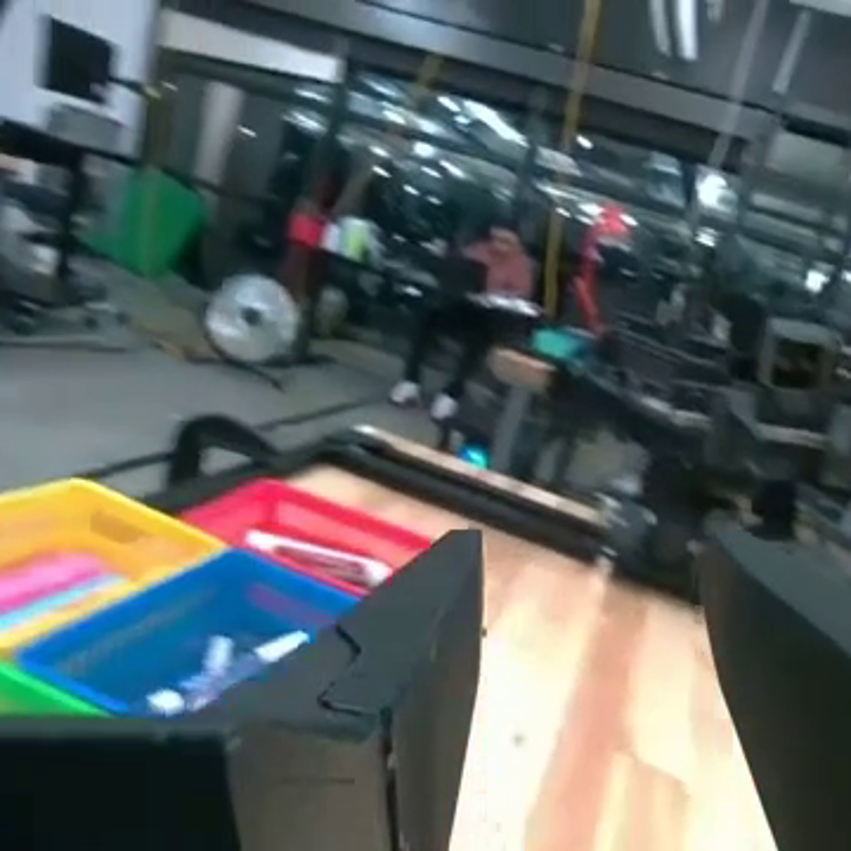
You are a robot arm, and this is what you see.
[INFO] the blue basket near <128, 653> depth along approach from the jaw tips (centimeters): 21.2
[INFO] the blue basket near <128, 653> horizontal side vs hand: left
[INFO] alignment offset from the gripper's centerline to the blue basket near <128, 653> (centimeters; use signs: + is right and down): (-20.4, 17.0)
